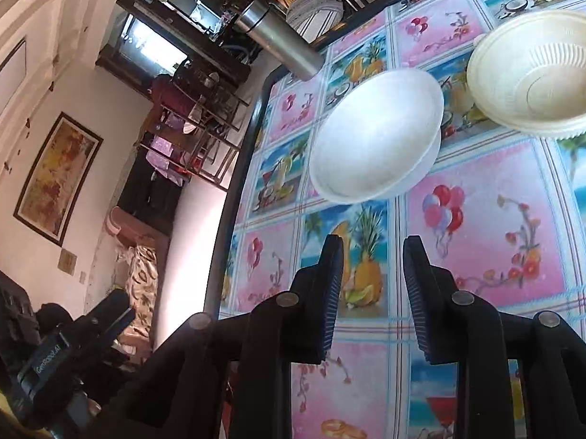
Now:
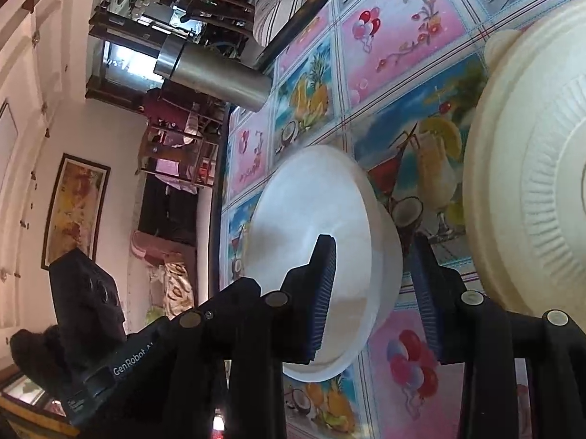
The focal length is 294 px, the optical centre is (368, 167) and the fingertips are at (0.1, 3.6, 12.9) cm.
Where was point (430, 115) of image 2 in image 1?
[459, 72]
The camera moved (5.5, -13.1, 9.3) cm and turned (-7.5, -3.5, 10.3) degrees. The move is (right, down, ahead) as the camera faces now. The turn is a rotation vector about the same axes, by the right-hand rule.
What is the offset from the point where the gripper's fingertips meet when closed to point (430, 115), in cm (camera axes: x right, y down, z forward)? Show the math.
In image 1: (459, 72)
Lens distortion: too large to triangulate
Depth by eye: about 19.3 cm
Right of the camera: about 4.2 cm
Down from the camera: about -3.5 cm
From the fingertips = (right, down, depth) - fingertips = (4.2, -3.5, 19.3) - (0.1, 3.6, 12.9) = (4.1, -7.1, 6.4) cm
Between the fingers? no
